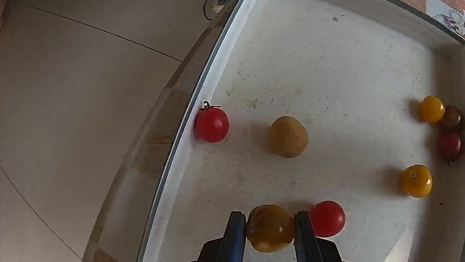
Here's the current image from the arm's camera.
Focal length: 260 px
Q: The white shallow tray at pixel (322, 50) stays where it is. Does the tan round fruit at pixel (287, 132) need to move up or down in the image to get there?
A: up
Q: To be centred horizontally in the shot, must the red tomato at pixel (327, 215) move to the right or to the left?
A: left
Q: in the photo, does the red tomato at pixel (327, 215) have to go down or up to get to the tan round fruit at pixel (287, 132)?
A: up
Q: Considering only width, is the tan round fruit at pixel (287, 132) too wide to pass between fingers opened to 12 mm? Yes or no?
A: yes
